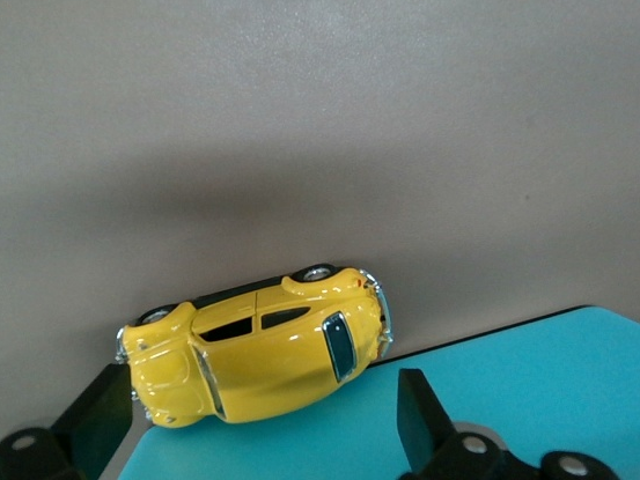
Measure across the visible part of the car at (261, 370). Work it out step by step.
True span ≈ 5.1 cm
Opposite edges: (240, 288), (274, 416)
Apparent span = √((274 - 240)² + (416 - 288)²) = 132 px
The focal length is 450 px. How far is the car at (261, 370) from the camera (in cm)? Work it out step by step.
Distance from the camera = focal length × true span / apparent span = 450 × 5.1 / 132 = 17.4 cm
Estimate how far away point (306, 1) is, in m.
0.168
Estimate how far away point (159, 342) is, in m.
0.169
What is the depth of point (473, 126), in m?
0.180
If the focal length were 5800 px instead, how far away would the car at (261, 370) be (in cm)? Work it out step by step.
Distance from the camera = focal length × true span / apparent span = 5800 × 5.1 / 132 = 224.1 cm
